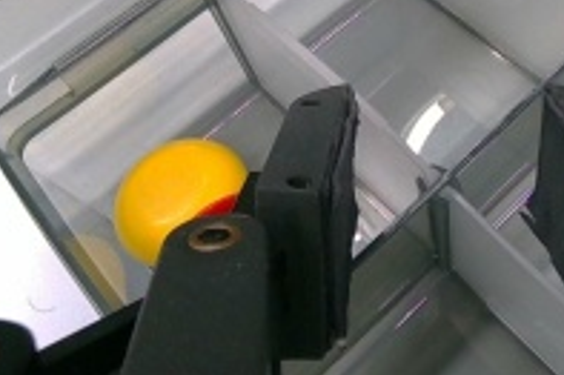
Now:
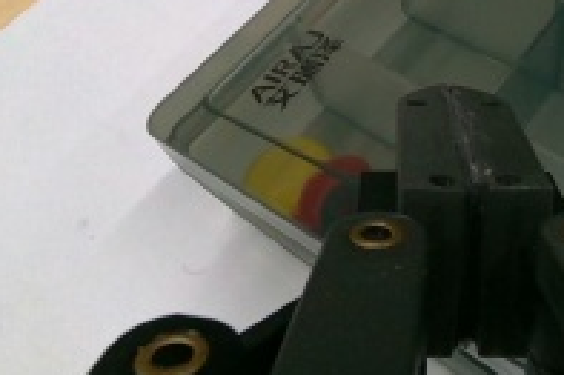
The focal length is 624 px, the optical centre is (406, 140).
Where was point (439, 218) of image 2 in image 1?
on the gripper
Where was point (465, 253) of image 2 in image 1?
on the gripper
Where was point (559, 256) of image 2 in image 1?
on the gripper
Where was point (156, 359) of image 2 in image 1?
on the gripper
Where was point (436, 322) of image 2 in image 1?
on the gripper
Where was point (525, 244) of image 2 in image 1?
on the gripper
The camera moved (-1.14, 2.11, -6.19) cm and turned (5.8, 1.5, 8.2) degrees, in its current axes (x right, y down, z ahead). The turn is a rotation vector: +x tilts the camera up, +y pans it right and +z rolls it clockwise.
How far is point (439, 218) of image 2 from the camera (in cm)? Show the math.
In image 1: it moves with the camera, so can't triangulate
Depth ≈ 8.4 cm
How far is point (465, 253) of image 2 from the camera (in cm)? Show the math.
In image 1: it moves with the camera, so can't triangulate
Depth ≈ 8.6 cm
